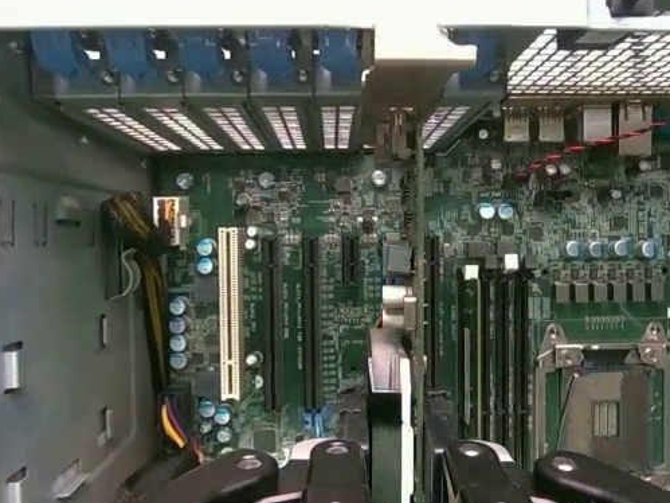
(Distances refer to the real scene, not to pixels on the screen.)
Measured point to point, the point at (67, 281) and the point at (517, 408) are 22.0 cm apart.
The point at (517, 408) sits 27.4 cm from the camera.
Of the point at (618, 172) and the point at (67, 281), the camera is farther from the point at (618, 172).
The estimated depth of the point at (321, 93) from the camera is 16.8 cm.
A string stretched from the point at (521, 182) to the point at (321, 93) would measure 14.8 cm.
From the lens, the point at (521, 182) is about 27.4 cm away.
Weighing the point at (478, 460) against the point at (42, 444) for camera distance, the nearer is the point at (478, 460).
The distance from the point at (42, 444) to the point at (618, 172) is 28.6 cm.
